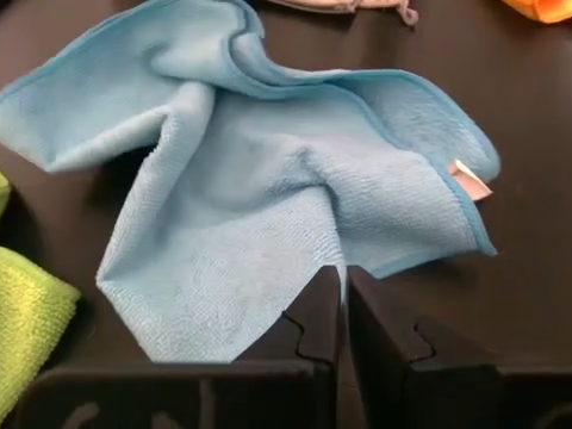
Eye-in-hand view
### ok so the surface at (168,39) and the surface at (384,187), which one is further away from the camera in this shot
The surface at (168,39) is farther.

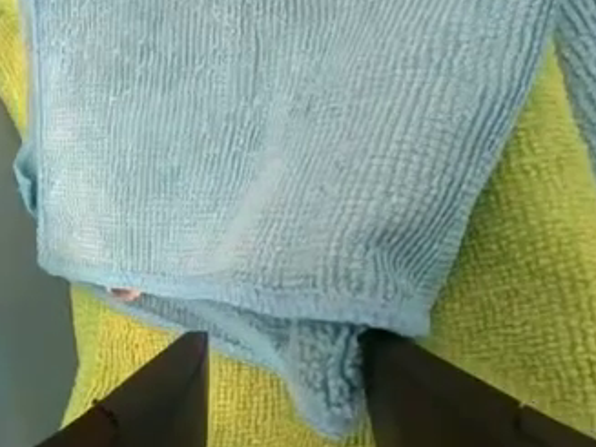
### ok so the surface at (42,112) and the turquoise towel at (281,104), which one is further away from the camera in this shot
The surface at (42,112) is farther.

